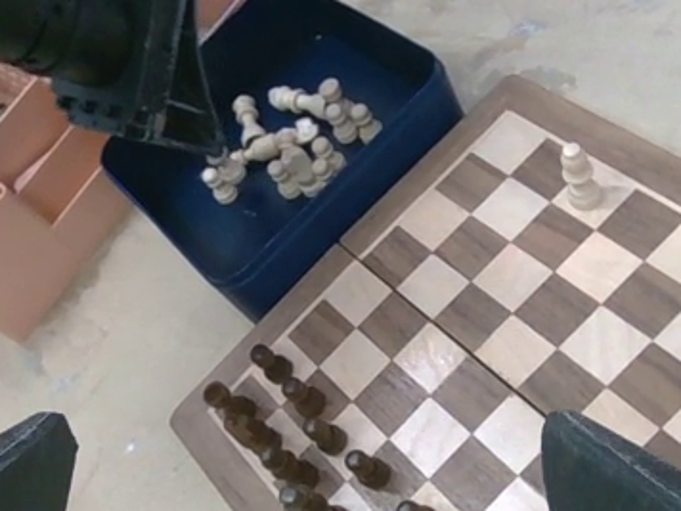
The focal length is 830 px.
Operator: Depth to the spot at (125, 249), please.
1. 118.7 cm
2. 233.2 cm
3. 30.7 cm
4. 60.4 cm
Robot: 4.
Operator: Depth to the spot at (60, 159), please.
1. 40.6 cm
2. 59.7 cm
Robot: 2.
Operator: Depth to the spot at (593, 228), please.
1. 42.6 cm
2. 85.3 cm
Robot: 1.
